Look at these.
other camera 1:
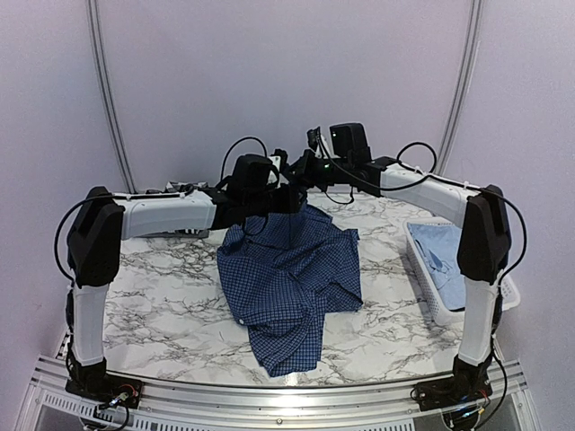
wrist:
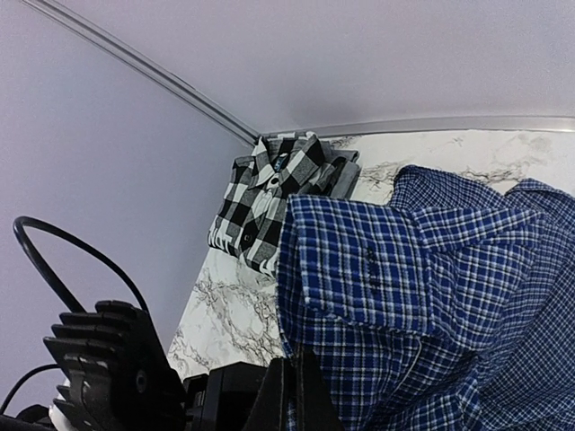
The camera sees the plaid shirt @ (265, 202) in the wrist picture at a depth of 18.8 inches.
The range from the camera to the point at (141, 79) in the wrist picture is 23.7 inches.
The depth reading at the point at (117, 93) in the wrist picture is 22.6 inches.
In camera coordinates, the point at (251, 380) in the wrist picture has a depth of 5.3 inches.
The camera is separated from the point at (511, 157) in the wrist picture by 11.2 inches.
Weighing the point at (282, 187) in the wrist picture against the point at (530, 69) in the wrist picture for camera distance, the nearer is the point at (530, 69) in the wrist picture.
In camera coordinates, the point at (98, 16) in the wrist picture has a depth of 18.0 inches.
